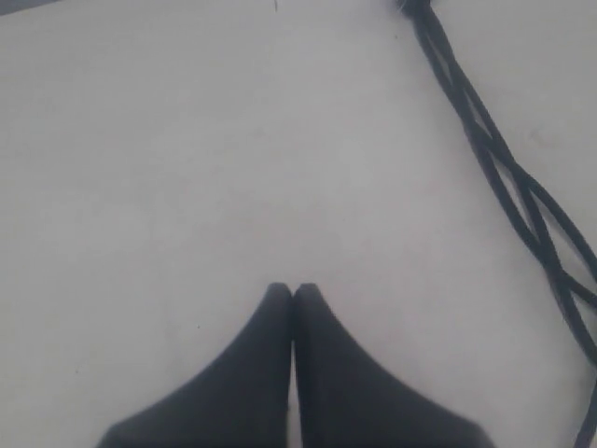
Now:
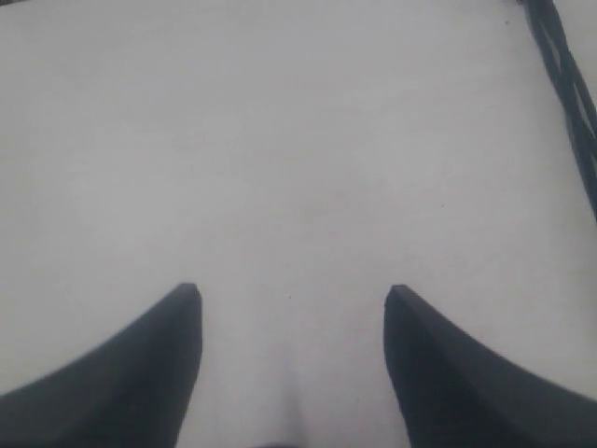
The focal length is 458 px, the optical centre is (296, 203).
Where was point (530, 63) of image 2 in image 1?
[423, 74]
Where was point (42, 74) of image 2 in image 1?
out of view
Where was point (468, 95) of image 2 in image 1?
[370, 111]
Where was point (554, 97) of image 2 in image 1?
[448, 105]
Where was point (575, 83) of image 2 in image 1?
[464, 90]
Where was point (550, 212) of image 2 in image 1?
[455, 214]
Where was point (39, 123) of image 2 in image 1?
out of view
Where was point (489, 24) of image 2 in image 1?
[383, 41]
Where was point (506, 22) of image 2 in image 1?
[399, 38]
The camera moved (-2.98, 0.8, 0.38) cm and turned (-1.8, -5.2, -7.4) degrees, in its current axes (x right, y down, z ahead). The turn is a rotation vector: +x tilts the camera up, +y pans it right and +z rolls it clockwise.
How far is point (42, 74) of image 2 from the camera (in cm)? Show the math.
In image 1: out of view, so can't triangulate
Depth ≈ 40.2 cm
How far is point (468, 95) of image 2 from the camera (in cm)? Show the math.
In image 1: (370, 111)
Lens distortion: small
Without the rotation = (370, 111) rotated by (1.8, 5.2, 7.4) degrees = (427, 107)
Parallax in x = 427 - 468 = -41 px
Pixels from centre = 427 - 296 = 131 px
Depth = (focal length * move right - pixels from centre * move ahead) / parallax = (458 * (-2.98) - 131 * 0.38) / (-41) = (-1364.84 - 49.78) / (-41) = -1414.62 / (-41) = 34.5 cm
